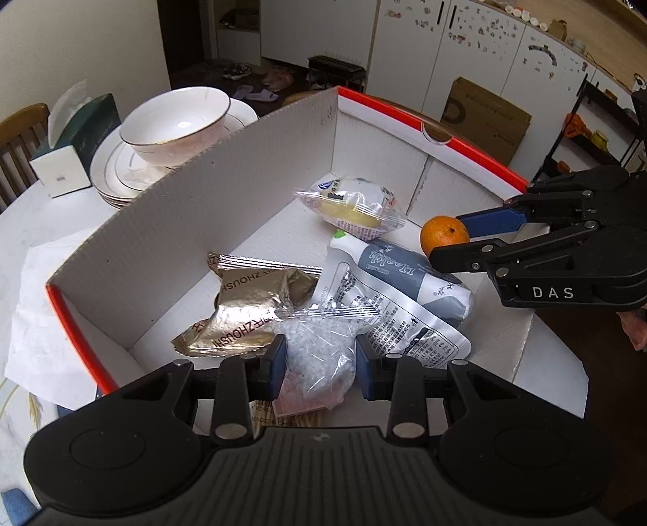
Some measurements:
- What's the distance from my viewpoint to the bowl seen at (175, 125)? Tell me briefly.
- It's 272 mm away.
- What is the distance between the camera and the gold foil packet seen at (251, 307)? Tell me briefly.
- I'd say 187 mm.
- What's the length of the vector from the gold foil packet seen at (251, 307) to the bowl seen at (175, 125)? Tell me briefly.
- Estimated: 226 mm.
- Depth reading at the point at (449, 77)? Tell me briefly.
- Around 1309 mm.
- nearer the camera? the point at (289, 377) or the point at (220, 242)
Tell me briefly.
- The point at (289, 377).
- Find the distance between the point at (530, 58) and the camera. Tell me briefly.
- The point at (530, 58) sits about 929 mm away.
- Work out how far the point at (529, 147) is from the camera's viewpoint. Tell me briefly.
- 1250 mm, roughly.
- Distance from camera: which is greater, the point at (423, 139) or the point at (187, 117)? Tell me briefly.
- The point at (187, 117) is further.
